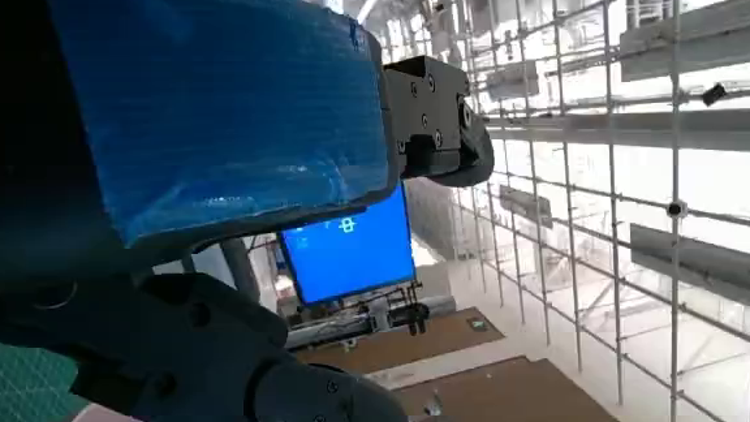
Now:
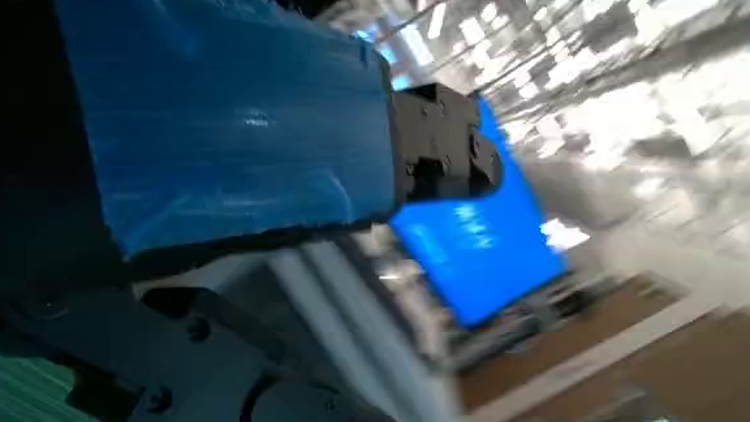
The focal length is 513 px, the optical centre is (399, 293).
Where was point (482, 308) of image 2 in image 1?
[328, 290]
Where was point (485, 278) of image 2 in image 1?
[339, 262]
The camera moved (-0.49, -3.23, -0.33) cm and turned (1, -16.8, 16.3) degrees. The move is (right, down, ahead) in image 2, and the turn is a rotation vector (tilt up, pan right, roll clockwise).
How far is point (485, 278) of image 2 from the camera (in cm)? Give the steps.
In image 1: (339, 262)
Lens distortion: small
Without the rotation = (339, 262) rotated by (-1, 16.8, -16.3) degrees = (483, 267)
Parallax in y = 267 - 278 = -11 px
Pixels from centre = 267 - 293 = -26 px
Depth = (focal length · move down - pixels from centre · move ahead) / parallax = (513 · (-3.23) - (-26) · (-0.33)) / (-11) = (-1656.99 - 8.58) / (-11) = -1665.57 / (-11) = 151.4 cm
